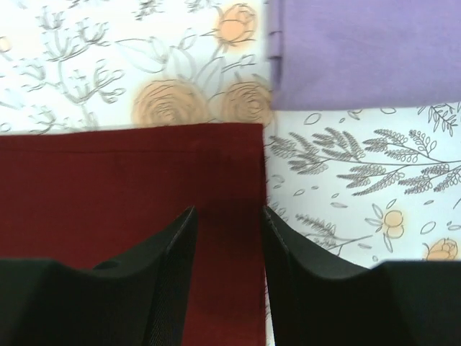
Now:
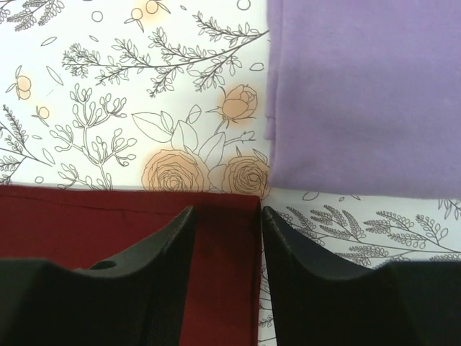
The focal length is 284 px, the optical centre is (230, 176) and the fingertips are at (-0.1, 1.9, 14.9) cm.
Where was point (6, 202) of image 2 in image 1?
out of view
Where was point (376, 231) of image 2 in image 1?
[374, 150]
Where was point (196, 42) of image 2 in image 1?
out of view
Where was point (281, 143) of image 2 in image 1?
[286, 61]
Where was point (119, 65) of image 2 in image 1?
out of view
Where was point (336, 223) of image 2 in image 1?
[337, 146]
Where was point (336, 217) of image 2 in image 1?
[337, 139]
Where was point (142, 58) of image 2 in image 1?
out of view
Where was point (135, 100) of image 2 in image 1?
[119, 25]
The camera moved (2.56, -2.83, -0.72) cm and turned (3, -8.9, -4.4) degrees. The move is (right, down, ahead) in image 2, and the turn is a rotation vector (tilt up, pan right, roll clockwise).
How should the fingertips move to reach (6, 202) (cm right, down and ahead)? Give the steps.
Same point in image 1: out of view, so can't triangulate
Depth ≈ 18.0 cm
Right of the camera ≈ -14.5 cm
Down from the camera ≈ 1.7 cm
From the fingertips = (right, down, depth) - fingertips = (-14.5, 1.7, 18.0) - (-0.1, 1.9, 14.9) = (-14.4, -0.2, 3.1) cm
Between the fingers? no
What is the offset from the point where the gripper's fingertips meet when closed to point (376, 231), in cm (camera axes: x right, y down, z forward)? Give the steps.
Same point in image 1: (374, 150)
Lens distortion: small
With the camera's turn undone = (374, 150) rotated by (-3, 8.9, 4.4) degrees = (435, 177)
Shift in x = 435 - 376 = 59 px
Pixels from centre = 435 - 230 = 205 px
Depth = (focal length * move right - pixels from centre * move ahead) / shift = (284 * 2.56 - 205 * (-0.72)) / 59 = (727.04 - (-147.6)) / 59 = 874.64 / 59 = 14.8 cm
Right of the camera = (x - centre x) * depth / focal length = (376 - 230) * 14.8 / 284 = 7.6 cm
Down from the camera = (y - centre y) * depth / focal length = (231 - 176) * 14.8 / 284 = 2.9 cm
From the fingertips = (right, down, depth) - fingertips = (7.6, 2.9, 14.8) - (-0.1, 1.9, 14.9) = (7.7, 1.0, -0.1) cm
Between the fingers? no
